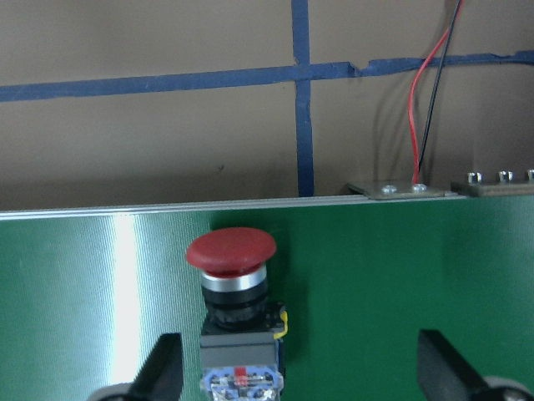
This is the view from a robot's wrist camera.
How far off is the red-capped button seen at (x=227, y=252) from whoever took this picture?
A) 0.313 metres
B) 0.166 metres
=> B) 0.166 metres
Operator here: in the gripper camera, should I jog up or down to aim at the red-capped button seen at (x=227, y=252)?
A) up
B) down
=> A) up
How far across, left or right, is the red-capped button seen at (x=227, y=252) from the jaws?
A) 0.029 metres to the right
B) 0.029 metres to the left
=> B) 0.029 metres to the left
